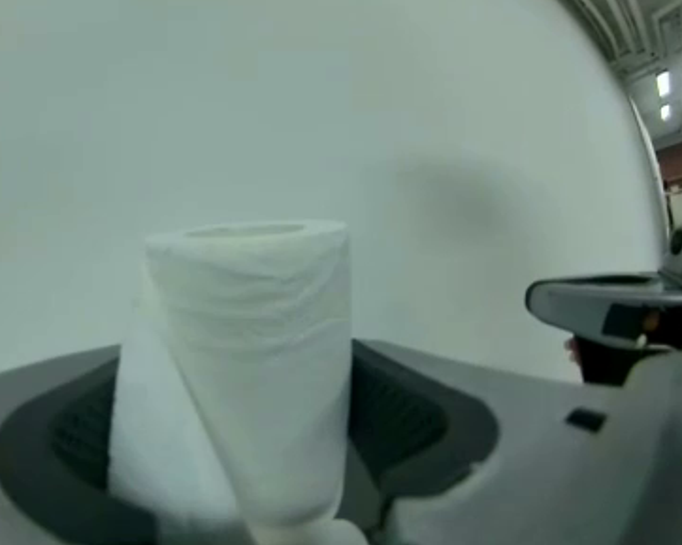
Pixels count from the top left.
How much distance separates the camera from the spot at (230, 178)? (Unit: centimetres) 17.9
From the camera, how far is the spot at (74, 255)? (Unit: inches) 5.0
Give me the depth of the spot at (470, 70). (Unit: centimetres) 35.6
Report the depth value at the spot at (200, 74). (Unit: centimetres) 16.2
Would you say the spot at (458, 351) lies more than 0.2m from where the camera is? yep
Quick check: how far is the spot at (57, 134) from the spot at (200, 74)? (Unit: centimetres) 11.7
